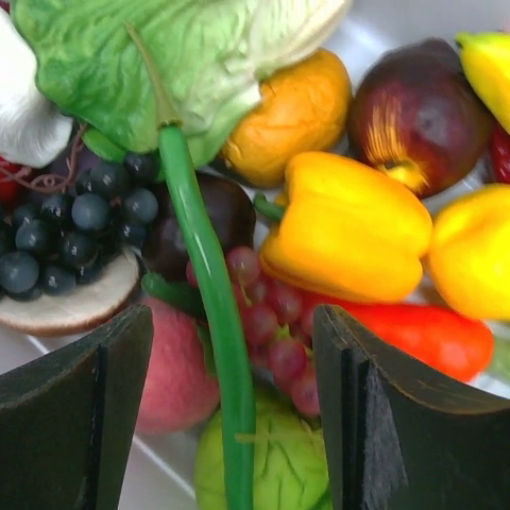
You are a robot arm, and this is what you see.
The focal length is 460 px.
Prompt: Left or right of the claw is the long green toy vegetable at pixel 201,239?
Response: The answer is left.

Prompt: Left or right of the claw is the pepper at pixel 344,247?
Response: The answer is right.

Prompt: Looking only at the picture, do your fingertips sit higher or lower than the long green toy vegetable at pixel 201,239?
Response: In the picture, the fingertips appear lower than the long green toy vegetable at pixel 201,239.

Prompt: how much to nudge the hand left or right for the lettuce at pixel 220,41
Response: That's 0.6 cm left.

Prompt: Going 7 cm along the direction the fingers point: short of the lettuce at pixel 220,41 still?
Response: yes

